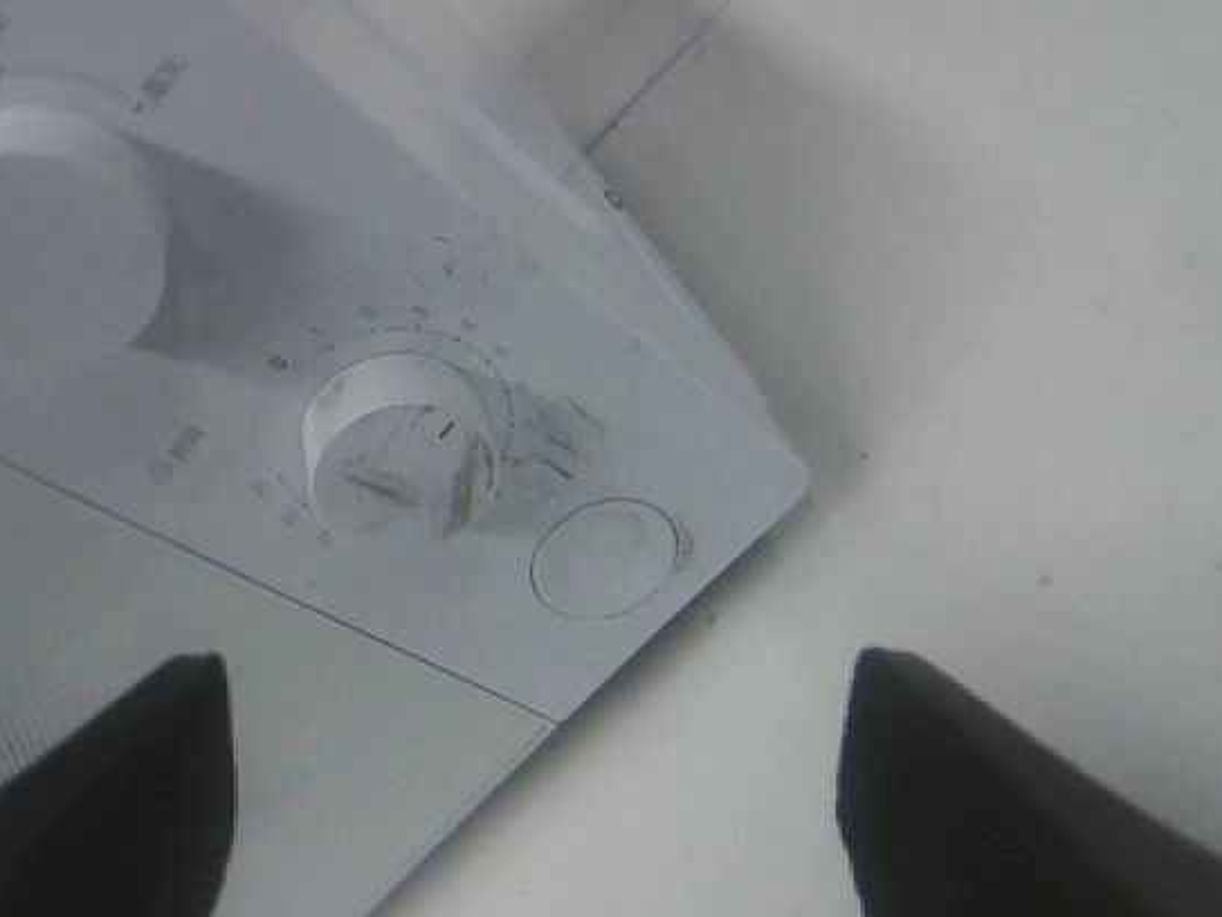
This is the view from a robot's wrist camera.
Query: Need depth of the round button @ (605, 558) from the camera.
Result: Around 26.1 centimeters.
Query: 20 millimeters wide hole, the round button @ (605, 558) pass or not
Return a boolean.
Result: False
